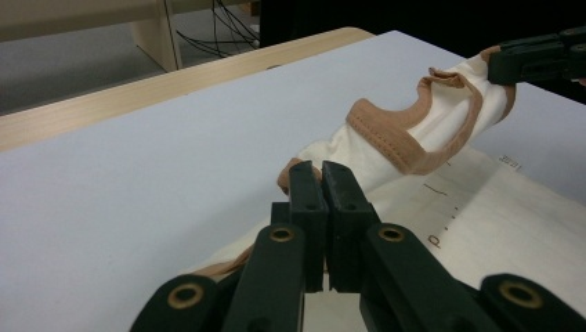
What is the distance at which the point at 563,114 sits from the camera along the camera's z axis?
0.368 metres

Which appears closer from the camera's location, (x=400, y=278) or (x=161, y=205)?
(x=400, y=278)

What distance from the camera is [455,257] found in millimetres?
209

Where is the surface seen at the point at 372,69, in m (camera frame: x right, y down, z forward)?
(0.111, -0.134, 0.415)

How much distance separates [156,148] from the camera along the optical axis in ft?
0.880

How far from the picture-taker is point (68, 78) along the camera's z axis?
5.235ft

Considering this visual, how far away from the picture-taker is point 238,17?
2.325 metres

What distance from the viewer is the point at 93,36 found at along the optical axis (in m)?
1.990

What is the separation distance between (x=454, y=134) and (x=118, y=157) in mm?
263

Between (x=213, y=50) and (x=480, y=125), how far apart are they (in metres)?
1.967

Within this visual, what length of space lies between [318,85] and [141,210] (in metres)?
0.250

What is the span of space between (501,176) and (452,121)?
13.2 centimetres

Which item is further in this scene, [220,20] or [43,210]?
[220,20]

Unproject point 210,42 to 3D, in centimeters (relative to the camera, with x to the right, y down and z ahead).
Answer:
(-54.6, -82.8, 199.4)

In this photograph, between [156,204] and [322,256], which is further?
[156,204]

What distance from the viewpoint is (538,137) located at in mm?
326

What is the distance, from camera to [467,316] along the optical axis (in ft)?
0.151

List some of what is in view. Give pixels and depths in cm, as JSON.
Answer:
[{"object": "neckline", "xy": [407, 143], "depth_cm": 15.2}]
